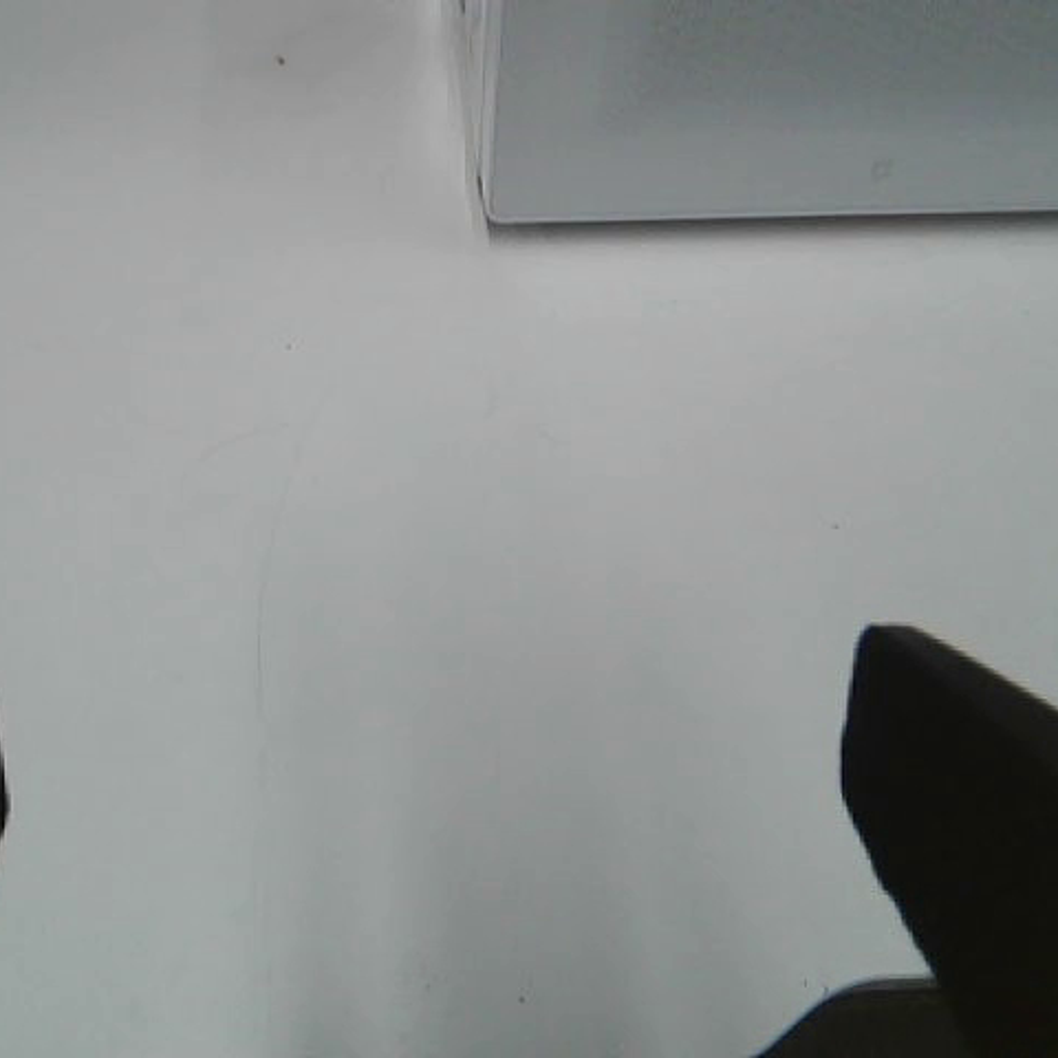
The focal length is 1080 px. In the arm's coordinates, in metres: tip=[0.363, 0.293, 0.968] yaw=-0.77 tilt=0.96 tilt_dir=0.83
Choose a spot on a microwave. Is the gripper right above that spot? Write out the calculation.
Microwave: pixel (613, 109)
Spot straight below the gripper: (433, 1053)
Offset right in the image ≈ 0.075 m
Offset up in the image ≈ 0.343 m
Image right, in the arm's axes = (cos(yaw), sin(yaw)) = (cos(-0.77), sin(-0.77)) = (0.718, -0.696)
Image up, in the arm's axes = (-sin(yaw), cos(yaw)) = (0.696, 0.718)
Move = offset right × image right + offset up × image up = 0.075 × (0.718, -0.696) + 0.343 × (0.696, 0.718) = (0.293, 0.194) m
Target = tip + move = (0.363, 0.293) + (0.293, 0.194) = (0.656, 0.487) m
Length of the move = √(0.293² + 0.194²) = 0.351 m
Lined up (within 0.02 m)? 0.351 ≥ 0.02, so no
